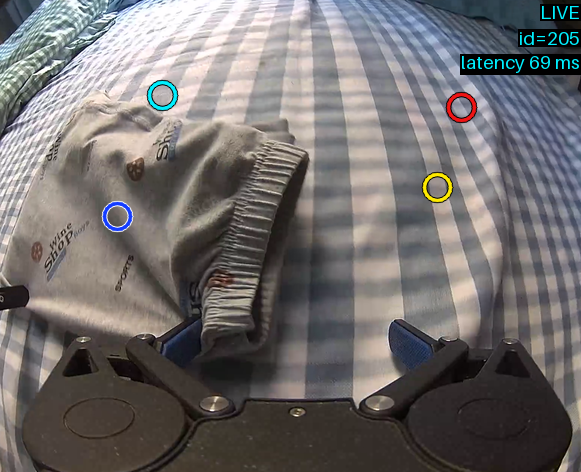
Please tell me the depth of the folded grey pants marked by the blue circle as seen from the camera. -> 6.6 inches
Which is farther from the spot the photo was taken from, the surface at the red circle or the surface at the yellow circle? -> The surface at the red circle
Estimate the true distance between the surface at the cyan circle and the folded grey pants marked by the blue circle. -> 7.5 inches
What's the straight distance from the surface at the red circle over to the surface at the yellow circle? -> 5.4 inches
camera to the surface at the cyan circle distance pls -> 10.9 inches
